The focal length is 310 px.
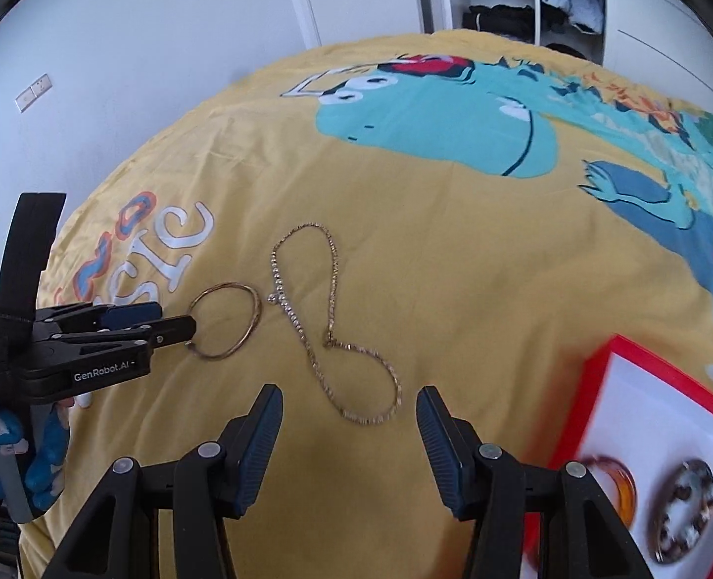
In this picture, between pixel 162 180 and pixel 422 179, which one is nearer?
pixel 422 179

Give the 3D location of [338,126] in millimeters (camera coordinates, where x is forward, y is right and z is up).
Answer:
(340, -21, 202)

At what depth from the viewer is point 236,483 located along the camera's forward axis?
0.206 feet

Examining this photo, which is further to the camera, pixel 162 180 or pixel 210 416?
pixel 162 180

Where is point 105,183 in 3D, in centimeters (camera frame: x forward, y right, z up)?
(50.1, -57.9, 26.5)

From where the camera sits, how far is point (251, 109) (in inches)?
17.90

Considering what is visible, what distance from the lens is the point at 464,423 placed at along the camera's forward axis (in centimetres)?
8.8

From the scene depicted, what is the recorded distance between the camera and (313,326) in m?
0.19

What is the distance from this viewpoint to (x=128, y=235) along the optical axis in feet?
0.99

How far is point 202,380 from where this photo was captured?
0.18 meters

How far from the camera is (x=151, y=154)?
0.49 meters

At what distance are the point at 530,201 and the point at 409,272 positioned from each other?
0.13 m

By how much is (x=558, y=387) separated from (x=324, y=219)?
0.21 meters

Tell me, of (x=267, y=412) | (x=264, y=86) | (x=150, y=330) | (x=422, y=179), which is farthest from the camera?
(x=264, y=86)

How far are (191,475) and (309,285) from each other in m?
0.16

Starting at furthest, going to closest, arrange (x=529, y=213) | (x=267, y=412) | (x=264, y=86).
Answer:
(x=264, y=86) → (x=529, y=213) → (x=267, y=412)

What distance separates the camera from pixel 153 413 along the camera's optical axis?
0.566 feet

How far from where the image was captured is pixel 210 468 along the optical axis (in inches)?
2.49

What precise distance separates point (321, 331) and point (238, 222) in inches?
5.89

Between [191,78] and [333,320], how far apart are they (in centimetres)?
165.6

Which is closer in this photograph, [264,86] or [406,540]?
[406,540]

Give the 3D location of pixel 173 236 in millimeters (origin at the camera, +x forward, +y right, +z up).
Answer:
(274, -189, 59)

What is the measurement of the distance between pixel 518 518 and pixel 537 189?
0.26m
